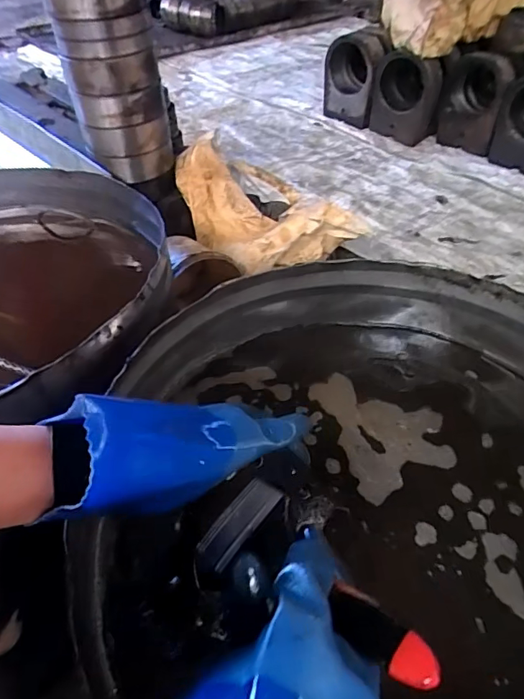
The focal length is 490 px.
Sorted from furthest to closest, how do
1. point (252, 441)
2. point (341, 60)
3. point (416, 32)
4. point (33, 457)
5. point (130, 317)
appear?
point (341, 60), point (416, 32), point (130, 317), point (252, 441), point (33, 457)

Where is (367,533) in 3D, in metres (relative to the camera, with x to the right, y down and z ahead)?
(0.100, 0.174, 0.472)

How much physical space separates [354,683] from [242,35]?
2.062 m

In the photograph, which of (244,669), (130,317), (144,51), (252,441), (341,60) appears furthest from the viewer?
(341,60)

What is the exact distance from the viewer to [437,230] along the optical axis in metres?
1.203

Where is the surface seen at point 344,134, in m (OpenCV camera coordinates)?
(0.244, -0.637, 1.446)

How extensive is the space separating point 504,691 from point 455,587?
0.077m

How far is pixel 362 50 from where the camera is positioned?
1.287m

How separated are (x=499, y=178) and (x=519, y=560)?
1140mm

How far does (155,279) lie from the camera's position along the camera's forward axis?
0.574m

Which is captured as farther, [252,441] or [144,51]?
[144,51]

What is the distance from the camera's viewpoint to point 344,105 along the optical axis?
4.673 feet

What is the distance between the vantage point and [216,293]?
0.554m

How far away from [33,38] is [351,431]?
7.486ft

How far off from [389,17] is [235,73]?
620mm

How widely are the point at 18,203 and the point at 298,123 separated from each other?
96.6 cm

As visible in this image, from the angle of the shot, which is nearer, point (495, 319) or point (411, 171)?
point (495, 319)

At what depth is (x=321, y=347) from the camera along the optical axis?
630 millimetres

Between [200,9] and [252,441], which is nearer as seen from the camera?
[252,441]

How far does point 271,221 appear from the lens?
1.005 m

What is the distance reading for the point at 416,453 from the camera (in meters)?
0.528

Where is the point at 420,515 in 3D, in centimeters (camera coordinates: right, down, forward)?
(15.4, 16.0, 48.1)

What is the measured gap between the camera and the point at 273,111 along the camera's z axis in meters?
1.517
